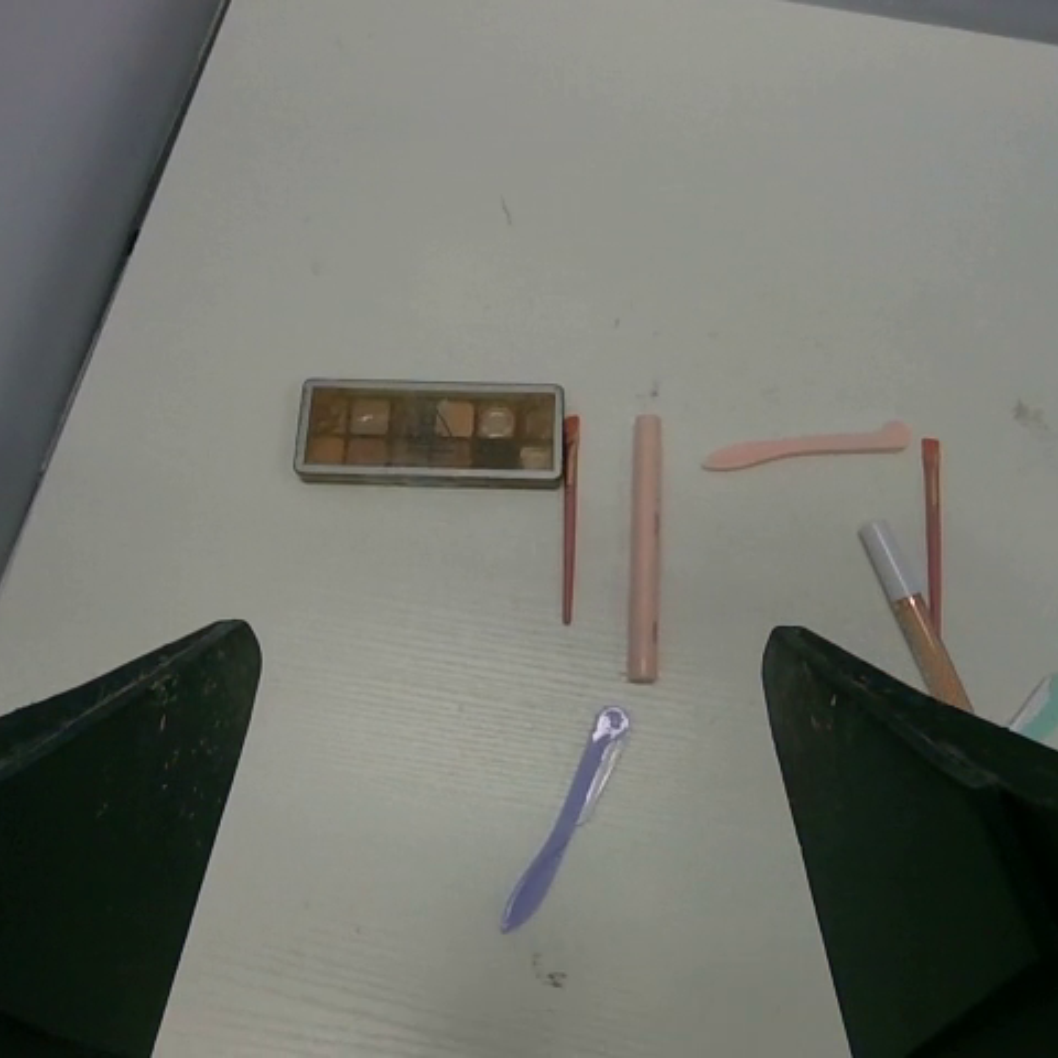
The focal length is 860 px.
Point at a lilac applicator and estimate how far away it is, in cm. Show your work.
Pixel: (567, 823)
Edge pixels: (515, 929), (621, 709)
Apparent span = √((621 − 515)² + (929 − 709)²) = 244 px
Actual span ≈ 10.3 cm
Distance = focal length × actual span ÷ apparent span = 860 × 10.3 ÷ 244 = 36.3 cm
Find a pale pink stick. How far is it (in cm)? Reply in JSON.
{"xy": [640, 549], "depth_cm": 40.7}
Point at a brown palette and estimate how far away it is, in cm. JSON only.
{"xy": [430, 430], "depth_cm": 41.9}
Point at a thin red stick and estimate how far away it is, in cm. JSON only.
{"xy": [571, 519], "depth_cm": 41.4}
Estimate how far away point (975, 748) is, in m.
0.089
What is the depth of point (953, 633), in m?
0.402
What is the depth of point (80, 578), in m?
0.402
